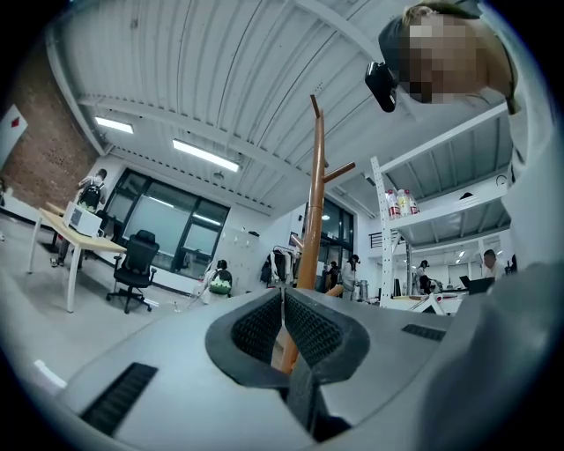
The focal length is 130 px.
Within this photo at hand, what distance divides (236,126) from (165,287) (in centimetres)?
374.8

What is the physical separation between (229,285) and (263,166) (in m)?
2.19

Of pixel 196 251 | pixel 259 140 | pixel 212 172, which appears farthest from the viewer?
pixel 196 251

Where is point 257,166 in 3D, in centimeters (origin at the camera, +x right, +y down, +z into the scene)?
(-48.6, -115.1, 248.6)

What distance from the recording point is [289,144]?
1903 mm

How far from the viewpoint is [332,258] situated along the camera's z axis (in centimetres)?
524.5

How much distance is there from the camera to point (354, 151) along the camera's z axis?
1.73 meters

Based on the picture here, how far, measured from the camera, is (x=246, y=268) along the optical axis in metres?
2.91

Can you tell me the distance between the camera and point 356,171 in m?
2.05

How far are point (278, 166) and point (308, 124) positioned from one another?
2.695 ft

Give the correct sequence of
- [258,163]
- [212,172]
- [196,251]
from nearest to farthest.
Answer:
1. [258,163]
2. [212,172]
3. [196,251]

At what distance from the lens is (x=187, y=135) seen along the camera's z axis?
1.84 meters

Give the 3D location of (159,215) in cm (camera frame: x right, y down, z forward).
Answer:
(-328.4, -25.8, 282.8)

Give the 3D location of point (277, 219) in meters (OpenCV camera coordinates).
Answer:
(-0.158, -0.158, 4.032)

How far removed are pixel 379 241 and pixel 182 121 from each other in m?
8.37

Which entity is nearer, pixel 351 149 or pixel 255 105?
pixel 255 105

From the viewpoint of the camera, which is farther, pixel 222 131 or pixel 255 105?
pixel 222 131

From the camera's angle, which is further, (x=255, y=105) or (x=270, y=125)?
(x=270, y=125)

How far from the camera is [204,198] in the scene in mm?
3483

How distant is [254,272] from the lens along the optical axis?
3.35 m

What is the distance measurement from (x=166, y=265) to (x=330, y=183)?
428.4 centimetres

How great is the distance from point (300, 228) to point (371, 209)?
3.61 m

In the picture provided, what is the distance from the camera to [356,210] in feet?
18.91
